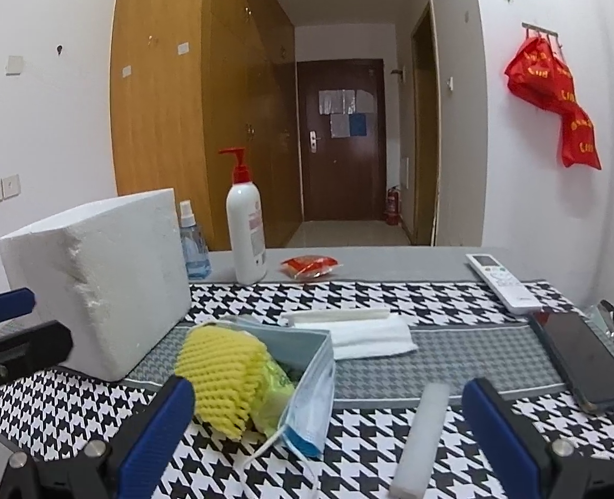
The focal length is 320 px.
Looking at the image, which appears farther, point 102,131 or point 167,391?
point 102,131

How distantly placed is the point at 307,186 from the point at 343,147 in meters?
0.65

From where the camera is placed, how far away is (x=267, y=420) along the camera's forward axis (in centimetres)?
19.7

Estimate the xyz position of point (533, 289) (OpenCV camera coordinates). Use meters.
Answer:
(0.332, 0.050, 0.388)

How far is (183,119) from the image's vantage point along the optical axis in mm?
1409

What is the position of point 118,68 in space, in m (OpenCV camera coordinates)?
(-1.038, -1.025, 1.345)

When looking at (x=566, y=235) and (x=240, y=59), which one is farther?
(x=240, y=59)

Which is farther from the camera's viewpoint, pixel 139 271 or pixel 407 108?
pixel 407 108

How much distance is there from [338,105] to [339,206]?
126.1cm

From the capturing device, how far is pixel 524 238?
122.7 cm

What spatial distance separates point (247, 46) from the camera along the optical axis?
6.208 feet

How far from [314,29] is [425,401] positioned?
13.976 ft

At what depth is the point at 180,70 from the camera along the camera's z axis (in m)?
1.33

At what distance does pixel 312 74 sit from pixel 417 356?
12.984ft

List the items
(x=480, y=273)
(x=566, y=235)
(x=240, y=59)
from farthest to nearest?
(x=240, y=59) > (x=566, y=235) > (x=480, y=273)

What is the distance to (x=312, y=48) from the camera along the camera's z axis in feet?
11.27

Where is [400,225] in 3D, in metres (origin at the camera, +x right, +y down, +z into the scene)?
(1.104, -0.297, 3.705)

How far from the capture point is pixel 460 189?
5.097ft

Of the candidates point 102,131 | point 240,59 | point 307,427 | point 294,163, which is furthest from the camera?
point 294,163

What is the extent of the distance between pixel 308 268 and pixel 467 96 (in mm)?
1398

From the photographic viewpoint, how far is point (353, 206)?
13.003 ft

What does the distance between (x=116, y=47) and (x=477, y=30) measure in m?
1.82

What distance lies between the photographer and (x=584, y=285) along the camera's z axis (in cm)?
121.7
